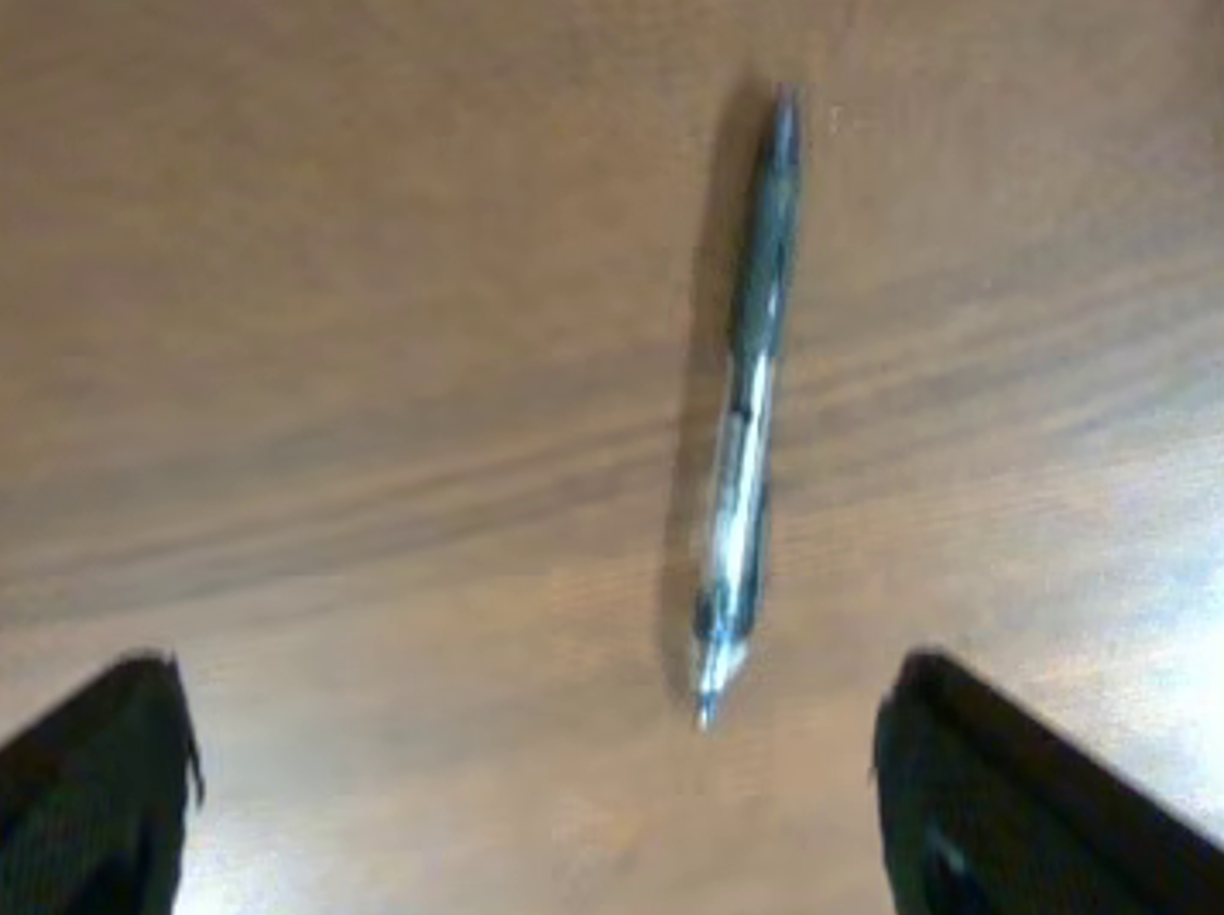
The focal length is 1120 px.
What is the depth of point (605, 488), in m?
0.259
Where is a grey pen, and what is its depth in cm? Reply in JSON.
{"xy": [732, 574], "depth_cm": 25.8}
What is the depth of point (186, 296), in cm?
25.3
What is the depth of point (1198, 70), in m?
0.244
